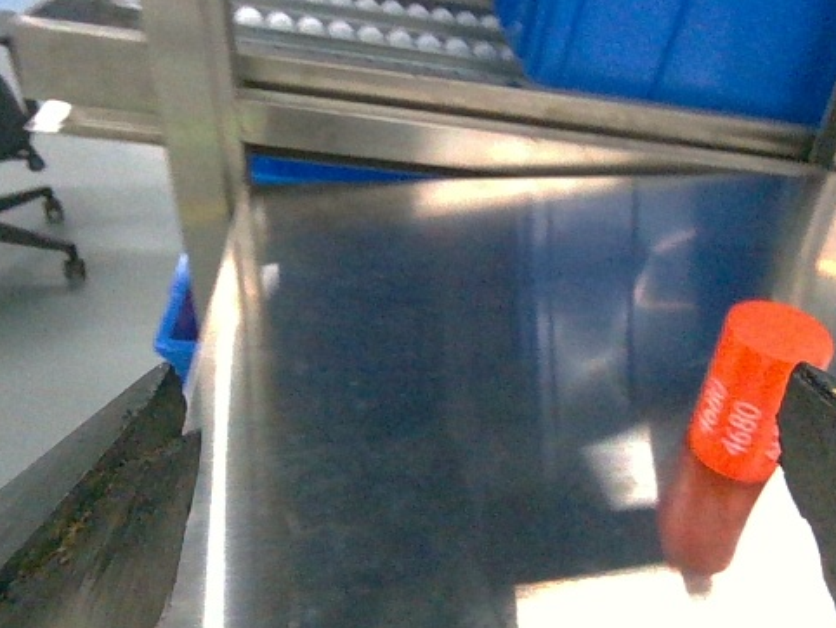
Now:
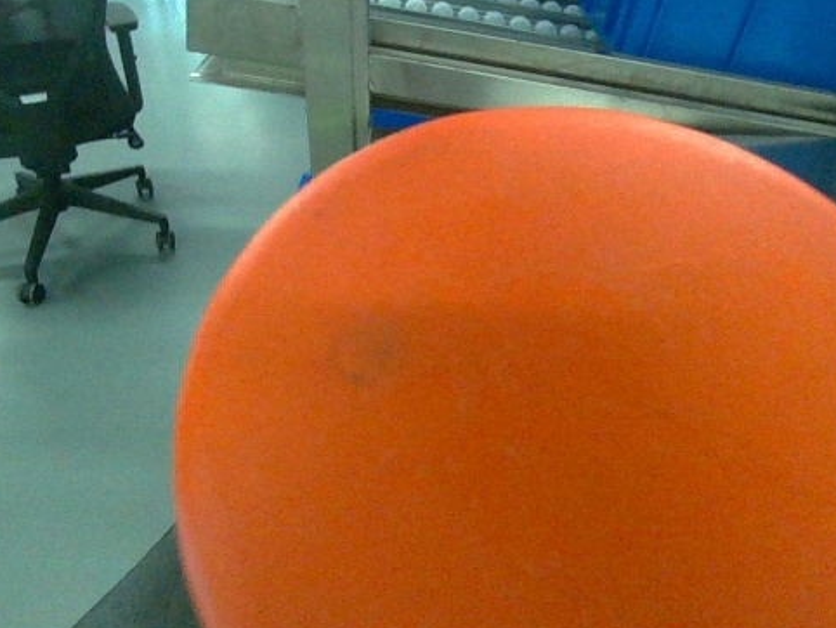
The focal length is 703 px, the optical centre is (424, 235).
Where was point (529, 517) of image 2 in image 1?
out of view
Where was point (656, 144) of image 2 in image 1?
moved
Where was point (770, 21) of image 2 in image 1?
[698, 44]
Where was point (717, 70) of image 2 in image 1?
[641, 98]
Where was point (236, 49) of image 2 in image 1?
[81, 94]
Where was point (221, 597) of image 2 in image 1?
out of view
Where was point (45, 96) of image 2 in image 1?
out of view
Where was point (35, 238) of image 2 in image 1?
out of view
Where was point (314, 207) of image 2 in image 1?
moved
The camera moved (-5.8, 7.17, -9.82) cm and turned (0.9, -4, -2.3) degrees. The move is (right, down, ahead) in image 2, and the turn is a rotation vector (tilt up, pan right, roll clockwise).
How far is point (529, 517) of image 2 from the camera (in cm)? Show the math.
In image 1: out of view, so can't triangulate
Depth ≈ 6.1 cm
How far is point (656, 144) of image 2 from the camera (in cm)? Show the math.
In image 1: it moved, so can't triangulate
Depth ≈ 8.3 cm
